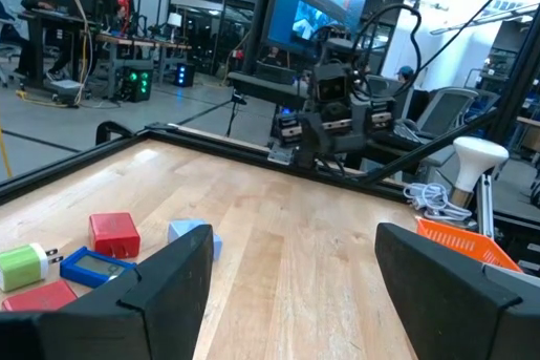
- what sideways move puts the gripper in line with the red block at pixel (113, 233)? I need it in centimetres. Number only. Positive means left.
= 17.1
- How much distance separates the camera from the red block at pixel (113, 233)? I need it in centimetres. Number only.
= 36.6
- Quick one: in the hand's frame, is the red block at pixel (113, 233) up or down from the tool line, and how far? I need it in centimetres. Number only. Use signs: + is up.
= -12.8
